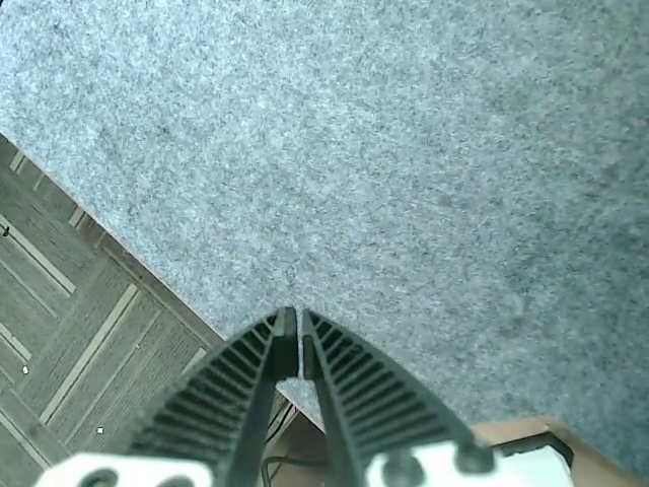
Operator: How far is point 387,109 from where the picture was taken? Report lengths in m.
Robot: About 0.254 meters.
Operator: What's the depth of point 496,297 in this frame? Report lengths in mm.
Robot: About 244 millimeters.
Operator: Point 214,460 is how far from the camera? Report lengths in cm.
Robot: About 7.9 centimeters.
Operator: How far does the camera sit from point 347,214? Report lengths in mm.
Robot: About 264 millimeters.
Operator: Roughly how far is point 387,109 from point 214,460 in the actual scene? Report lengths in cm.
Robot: About 21.5 centimeters.
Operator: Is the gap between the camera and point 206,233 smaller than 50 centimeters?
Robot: Yes.
